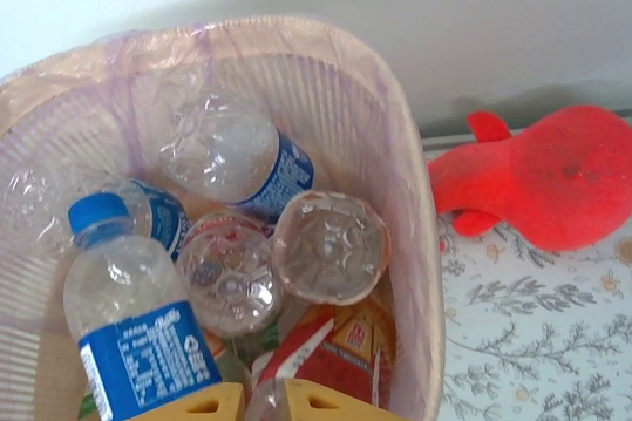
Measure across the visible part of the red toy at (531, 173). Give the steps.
Real size ~ 10.5 cm
Edge pixels: (531, 126), (531, 242)
Size in the image = 242 - 126 = 116 px
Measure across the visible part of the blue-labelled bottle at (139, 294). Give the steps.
Real size ~ 5.4 cm
Edge pixels: (68, 323), (180, 279)
Size in the image = sqrt((180 - 68)**2 + (323 - 279)**2) = 120 px
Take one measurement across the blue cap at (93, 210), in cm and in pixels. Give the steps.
Real size ~ 2.9 cm
Edge pixels: (68, 219), (122, 201)
Size in the image = sqrt((122 - 68)**2 + (219 - 201)**2) = 57 px
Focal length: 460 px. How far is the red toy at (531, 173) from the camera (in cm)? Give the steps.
Distance = focal length * real size / size in the image = 460 * 10.5 / 116 = 41.6 cm
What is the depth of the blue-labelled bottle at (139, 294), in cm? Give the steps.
Distance = focal length * real size / size in the image = 460 * 5.4 / 120 = 20.7 cm
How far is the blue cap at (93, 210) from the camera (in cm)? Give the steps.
Distance = focal length * real size / size in the image = 460 * 2.9 / 57 = 23.4 cm
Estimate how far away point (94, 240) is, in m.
0.227
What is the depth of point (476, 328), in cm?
42.9
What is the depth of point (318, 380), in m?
0.201
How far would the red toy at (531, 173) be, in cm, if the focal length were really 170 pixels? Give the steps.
Distance = focal length * real size / size in the image = 170 * 10.5 / 116 = 15.4 cm
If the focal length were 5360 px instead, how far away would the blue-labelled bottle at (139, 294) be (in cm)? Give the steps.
Distance = focal length * real size / size in the image = 5360 * 5.4 / 120 = 241.2 cm
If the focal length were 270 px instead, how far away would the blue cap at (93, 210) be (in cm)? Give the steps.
Distance = focal length * real size / size in the image = 270 * 2.9 / 57 = 13.7 cm
